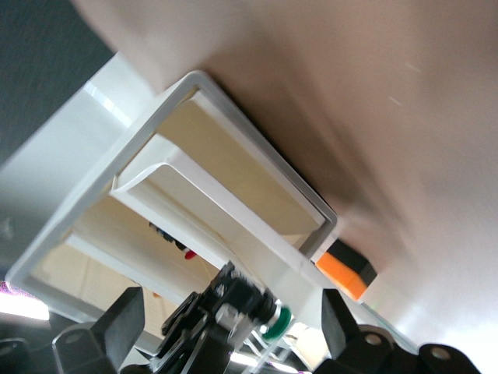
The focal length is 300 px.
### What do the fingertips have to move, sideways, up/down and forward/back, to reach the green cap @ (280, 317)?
3.5 cm right, 5.4 cm down, 8.9 cm forward.

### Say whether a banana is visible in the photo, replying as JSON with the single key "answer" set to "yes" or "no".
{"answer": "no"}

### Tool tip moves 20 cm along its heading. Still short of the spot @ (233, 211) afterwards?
No.

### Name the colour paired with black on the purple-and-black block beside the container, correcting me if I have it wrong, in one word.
Orange

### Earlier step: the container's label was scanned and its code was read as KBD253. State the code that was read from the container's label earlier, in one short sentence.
The code read from the label was KBD253.

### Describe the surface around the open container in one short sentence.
It is a smooth, slightly shiny, light brown surface.

